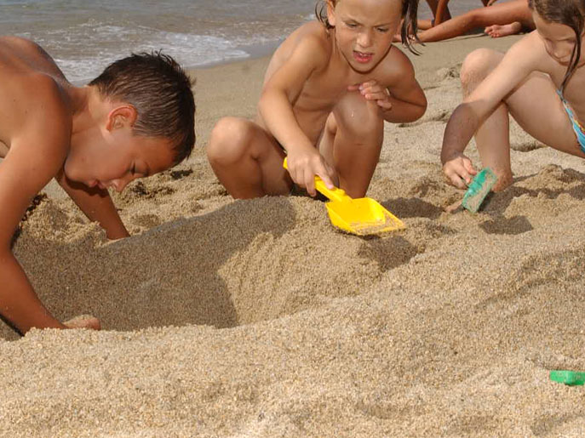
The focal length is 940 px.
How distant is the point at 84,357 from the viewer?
6.60 ft

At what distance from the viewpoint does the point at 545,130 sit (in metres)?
3.75

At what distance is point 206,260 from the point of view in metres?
2.85

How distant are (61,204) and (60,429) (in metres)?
1.83

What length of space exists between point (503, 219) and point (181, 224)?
1.06 meters

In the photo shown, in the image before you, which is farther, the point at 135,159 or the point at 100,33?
the point at 100,33

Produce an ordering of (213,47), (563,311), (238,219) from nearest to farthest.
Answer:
1. (563,311)
2. (238,219)
3. (213,47)

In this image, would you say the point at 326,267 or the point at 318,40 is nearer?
the point at 326,267

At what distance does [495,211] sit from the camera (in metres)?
3.37

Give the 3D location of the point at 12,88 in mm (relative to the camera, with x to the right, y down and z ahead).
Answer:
(-730, -339, 2371)

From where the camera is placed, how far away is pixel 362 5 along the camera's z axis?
9.87 feet

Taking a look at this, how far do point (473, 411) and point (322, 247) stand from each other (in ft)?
3.25

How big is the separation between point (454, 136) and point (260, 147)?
650 millimetres

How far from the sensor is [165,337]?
7.15 ft

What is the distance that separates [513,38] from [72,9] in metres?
3.82

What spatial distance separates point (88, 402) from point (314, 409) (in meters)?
0.44

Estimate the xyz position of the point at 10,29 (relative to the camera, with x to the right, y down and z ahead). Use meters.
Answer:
(-2.25, -1.52, 7.26)

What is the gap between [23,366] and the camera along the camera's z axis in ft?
6.49

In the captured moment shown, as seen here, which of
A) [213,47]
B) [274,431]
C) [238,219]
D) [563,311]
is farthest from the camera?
[213,47]

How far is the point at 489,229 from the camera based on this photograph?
10.2 ft

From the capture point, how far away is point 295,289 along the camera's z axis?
8.62 ft

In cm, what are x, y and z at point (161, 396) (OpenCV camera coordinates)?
(-26, 35, 183)

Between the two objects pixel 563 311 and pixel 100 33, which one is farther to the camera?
pixel 100 33
